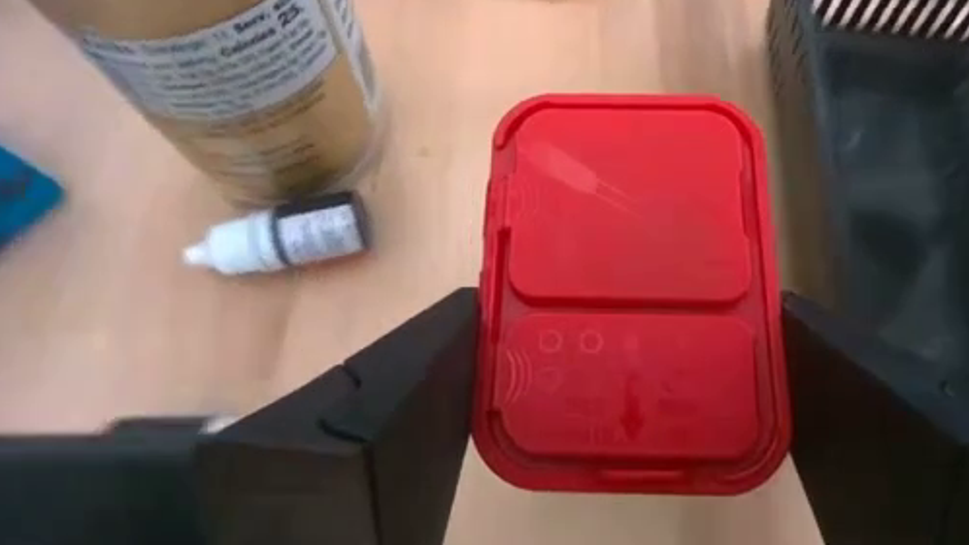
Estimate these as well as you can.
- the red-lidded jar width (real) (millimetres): 46
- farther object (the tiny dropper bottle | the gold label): tiny dropper bottle
